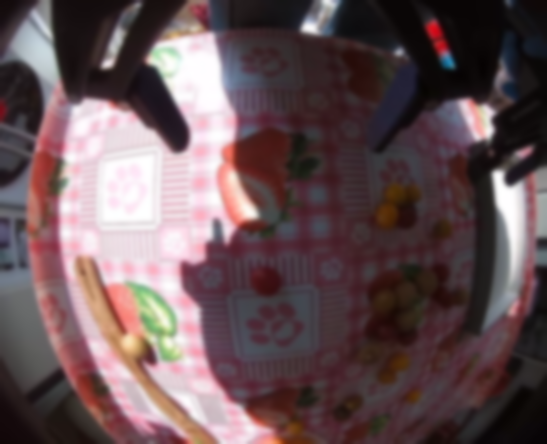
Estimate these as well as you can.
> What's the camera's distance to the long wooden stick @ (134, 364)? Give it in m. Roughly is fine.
0.13 m
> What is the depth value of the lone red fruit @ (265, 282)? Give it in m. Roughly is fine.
0.15 m
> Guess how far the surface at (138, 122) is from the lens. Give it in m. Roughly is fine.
0.16 m
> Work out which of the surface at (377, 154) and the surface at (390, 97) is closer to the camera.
The surface at (390, 97)
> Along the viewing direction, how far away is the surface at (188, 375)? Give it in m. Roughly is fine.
0.15 m
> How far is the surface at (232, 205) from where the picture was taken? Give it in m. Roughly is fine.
0.16 m
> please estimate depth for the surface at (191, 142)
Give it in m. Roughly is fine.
0.16 m
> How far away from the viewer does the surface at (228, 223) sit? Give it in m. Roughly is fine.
0.16 m
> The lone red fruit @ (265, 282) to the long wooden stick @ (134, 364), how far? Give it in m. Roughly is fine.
0.17 m
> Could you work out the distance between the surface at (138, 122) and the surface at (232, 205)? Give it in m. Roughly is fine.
0.13 m
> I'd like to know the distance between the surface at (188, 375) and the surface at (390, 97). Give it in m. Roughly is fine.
0.26 m
